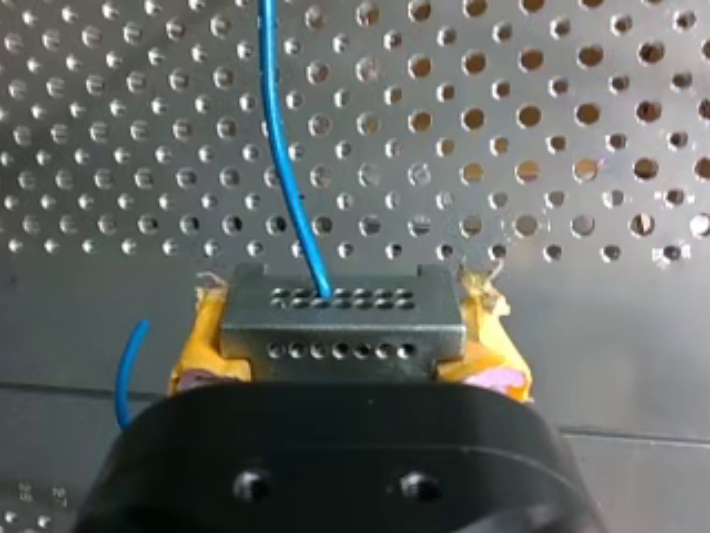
- From this vantage point, how far off is the surface at 67,123?
[A] 10.1 cm [B] 56.9 cm [C] 31.9 cm [D] 17.9 cm
- [C]
- From where the camera is, is the surface at 96,365 the more distant one compared to the surface at 655,403?
[A] No [B] Yes
- [B]
- Can you tell if the surface at 345,167 is more than 63 cm away from the camera?
[A] No [B] Yes
- [A]
- In this image, is the surface at 356,114 over 20 cm away from the camera?
[A] Yes [B] No
- [A]
- Could you check if the surface at 61,507 is closer to the camera than 60 cm?
[A] No [B] Yes
- [B]
